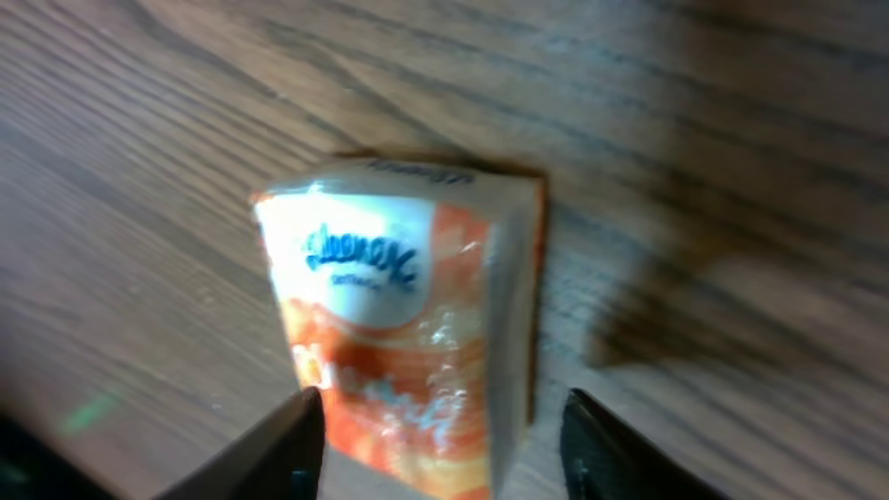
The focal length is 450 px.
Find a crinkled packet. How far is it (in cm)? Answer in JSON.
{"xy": [403, 240], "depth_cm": 7.7}
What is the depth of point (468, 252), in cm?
7.5
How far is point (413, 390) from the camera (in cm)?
8.9
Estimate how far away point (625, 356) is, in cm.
9.7
